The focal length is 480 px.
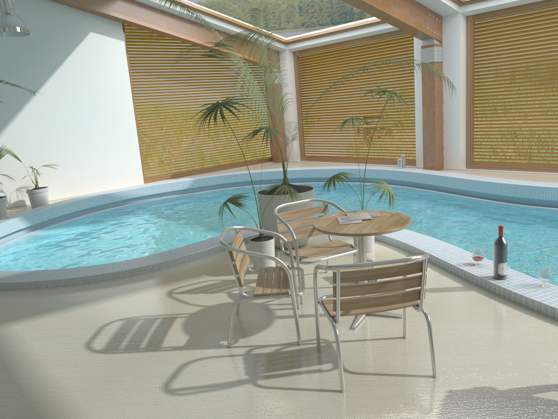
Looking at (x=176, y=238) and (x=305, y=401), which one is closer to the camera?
(x=305, y=401)

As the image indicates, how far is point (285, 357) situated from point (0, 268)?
200 inches

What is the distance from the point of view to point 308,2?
17.8 meters

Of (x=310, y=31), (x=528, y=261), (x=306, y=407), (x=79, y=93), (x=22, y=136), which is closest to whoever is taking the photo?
(x=306, y=407)

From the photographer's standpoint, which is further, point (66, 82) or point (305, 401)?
point (66, 82)

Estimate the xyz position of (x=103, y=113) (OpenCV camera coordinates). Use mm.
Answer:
(-3898, -2133, 10718)

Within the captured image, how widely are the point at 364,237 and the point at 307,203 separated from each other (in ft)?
6.02

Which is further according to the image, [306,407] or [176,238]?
[176,238]

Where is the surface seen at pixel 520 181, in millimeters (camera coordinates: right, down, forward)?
(3922, -455, 7843)

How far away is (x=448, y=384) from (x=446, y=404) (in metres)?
0.19

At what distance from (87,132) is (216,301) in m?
7.78

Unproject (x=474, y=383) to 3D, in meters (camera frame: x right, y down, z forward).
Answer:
(1.08, 0.96, 2.67)

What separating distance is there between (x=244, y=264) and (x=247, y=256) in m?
0.17

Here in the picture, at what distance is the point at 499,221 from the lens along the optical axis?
6.83 m

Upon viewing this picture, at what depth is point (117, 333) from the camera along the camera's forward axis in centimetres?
364

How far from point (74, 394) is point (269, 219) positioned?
9.36 ft

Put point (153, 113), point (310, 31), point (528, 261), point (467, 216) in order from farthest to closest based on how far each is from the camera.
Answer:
point (310, 31) → point (153, 113) → point (467, 216) → point (528, 261)

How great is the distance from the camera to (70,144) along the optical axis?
1033cm

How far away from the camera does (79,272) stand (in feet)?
16.2

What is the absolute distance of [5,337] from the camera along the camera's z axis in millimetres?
3726

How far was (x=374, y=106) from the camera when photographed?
465 inches

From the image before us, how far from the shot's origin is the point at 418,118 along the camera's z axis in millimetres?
10459

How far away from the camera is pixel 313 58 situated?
13.1 meters
